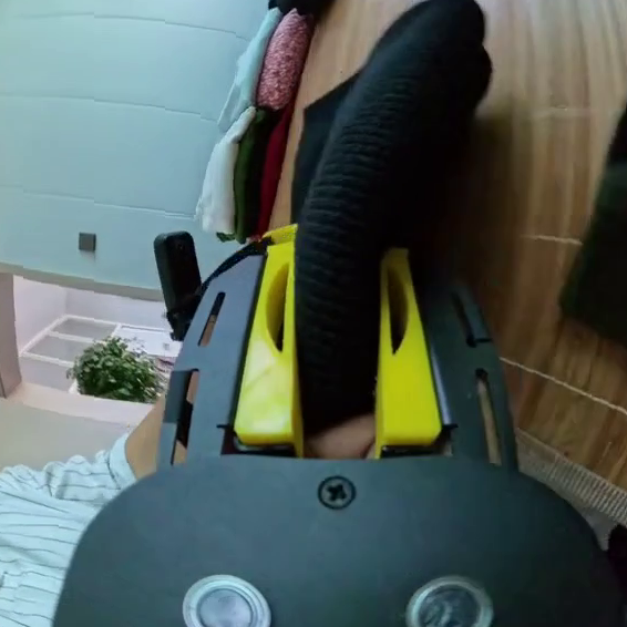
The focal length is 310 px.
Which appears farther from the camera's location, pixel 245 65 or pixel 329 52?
pixel 245 65

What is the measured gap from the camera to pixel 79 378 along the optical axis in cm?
287.5

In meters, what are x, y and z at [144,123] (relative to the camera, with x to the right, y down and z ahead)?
(-1.215, -1.246, 1.721)

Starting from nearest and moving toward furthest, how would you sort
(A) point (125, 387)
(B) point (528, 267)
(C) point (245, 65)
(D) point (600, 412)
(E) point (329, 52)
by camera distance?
(D) point (600, 412) → (B) point (528, 267) → (E) point (329, 52) → (C) point (245, 65) → (A) point (125, 387)

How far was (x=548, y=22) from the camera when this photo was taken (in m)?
0.118

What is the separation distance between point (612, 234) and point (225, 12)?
2736 millimetres

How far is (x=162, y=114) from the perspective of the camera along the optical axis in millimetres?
1736

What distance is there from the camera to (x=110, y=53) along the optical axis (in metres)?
1.453

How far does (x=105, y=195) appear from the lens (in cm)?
179.8

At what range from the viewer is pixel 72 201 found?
1.734 metres

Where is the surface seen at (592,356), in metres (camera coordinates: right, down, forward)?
(0.155, 0.031, 0.131)

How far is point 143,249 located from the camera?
199.4 centimetres

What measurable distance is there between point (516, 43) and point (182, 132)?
7.329ft

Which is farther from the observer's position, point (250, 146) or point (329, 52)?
point (250, 146)

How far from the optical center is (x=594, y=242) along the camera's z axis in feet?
0.384

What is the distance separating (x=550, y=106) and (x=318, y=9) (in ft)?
3.428

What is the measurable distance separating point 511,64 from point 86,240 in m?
2.461

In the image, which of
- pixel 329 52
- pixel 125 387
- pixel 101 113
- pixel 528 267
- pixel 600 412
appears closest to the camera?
pixel 600 412

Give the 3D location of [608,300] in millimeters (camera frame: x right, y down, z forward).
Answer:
(151, 0, 114)

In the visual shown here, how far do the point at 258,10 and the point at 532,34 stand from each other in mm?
2603

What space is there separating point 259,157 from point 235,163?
0.086m

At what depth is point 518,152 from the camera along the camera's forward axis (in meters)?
0.170

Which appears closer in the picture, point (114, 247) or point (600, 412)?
point (600, 412)
